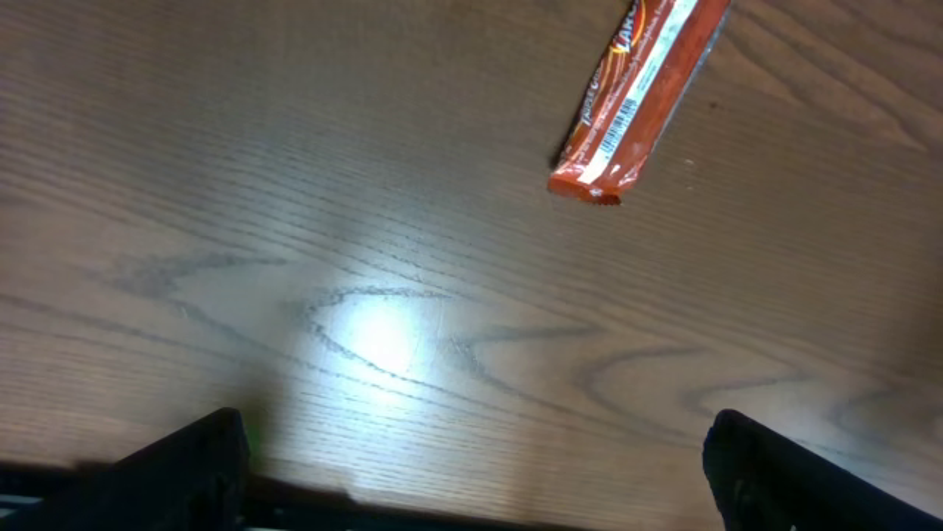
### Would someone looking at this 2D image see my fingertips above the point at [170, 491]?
Yes.

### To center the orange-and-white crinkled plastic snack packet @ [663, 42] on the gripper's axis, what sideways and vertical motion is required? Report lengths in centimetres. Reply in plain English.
In the end effector's frame, pointing the fingers straight at the orange-and-white crinkled plastic snack packet @ [663, 42] calls for a shift of 10.1 cm to the right and 6.8 cm up.

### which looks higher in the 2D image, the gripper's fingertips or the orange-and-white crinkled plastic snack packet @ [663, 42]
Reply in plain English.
The orange-and-white crinkled plastic snack packet @ [663, 42] is higher in the 2D image.

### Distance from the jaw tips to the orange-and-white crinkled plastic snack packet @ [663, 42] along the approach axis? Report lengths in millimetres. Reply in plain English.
The remaining forward travel before the fingers are even with the orange-and-white crinkled plastic snack packet @ [663, 42] is 209 mm.

